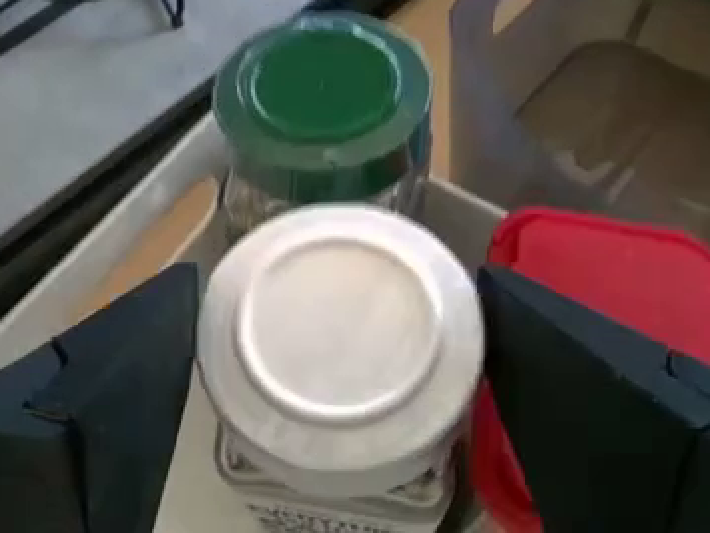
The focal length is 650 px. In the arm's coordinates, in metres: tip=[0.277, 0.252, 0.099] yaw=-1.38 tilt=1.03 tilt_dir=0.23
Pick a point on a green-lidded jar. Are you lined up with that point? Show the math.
Green-lidded jar: at (322, 94)
Going straight down, the gripper lands at: (334, 292)
Error right in the picture: about 0.000 m
Error up in the picture: about 0.041 m
Picture right, in the arm's axes = (cos(yaw), sin(yaw)) = (cos(-1.38), sin(-1.38)) = (0.190, -0.982)
Picture up, in the arm's axes = (-sin(yaw), cos(yaw)) = (0.982, 0.190)
Move = error right * picture right + error up * picture up = 0.000 * (0.190, -0.982) + 0.041 * (0.982, 0.190) = (0.040, 0.008) m
Target = tip + move = (0.277, 0.252) + (0.040, 0.008) = (0.317, 0.260) m
Distance to move = sqrt(0.040^2 + 0.008^2) = 0.041 m
Lined up (within 0.02 m)? 0.041 >= 0.02, so no
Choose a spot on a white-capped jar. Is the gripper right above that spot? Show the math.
White-capped jar: at (342, 312)
Going straight down, the gripper lands at: (334, 292)
Error right in the picture: about 0.000 m
Error up in the picture: about -0.009 m
Picture right, in the arm's axes = (cos(yaw), sin(yaw)) = (cos(-1.38), sin(-1.38)) = (0.190, -0.982)
Picture up, in the arm's axes = (-sin(yaw), cos(yaw)) = (0.982, 0.190)
Move = error right * picture right + error up * picture up = 0.000 * (0.190, -0.982) + (-0.009) * (0.982, 0.190) = (-0.009, -0.002) m
Target = tip + move = (0.277, 0.252) + (-0.009, -0.002) = (0.268, 0.250) m
Distance to move = sqrt((-0.009)^2 + (-0.002)^2) = 0.009 m
Lined up (within 0.02 m)? 0.009 < 0.02, so yes
